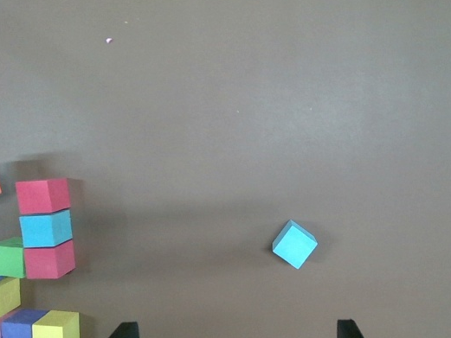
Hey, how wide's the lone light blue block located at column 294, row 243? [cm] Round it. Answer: Around 7 centimeters
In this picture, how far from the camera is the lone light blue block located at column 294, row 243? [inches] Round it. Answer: Around 24 inches
